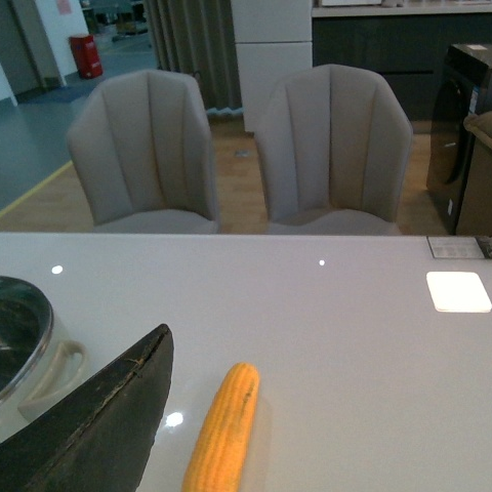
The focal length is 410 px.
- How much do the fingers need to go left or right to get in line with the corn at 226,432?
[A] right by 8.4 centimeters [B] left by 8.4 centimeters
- B
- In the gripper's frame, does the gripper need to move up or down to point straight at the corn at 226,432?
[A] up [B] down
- B
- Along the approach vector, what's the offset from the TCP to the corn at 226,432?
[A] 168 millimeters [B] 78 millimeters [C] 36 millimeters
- A
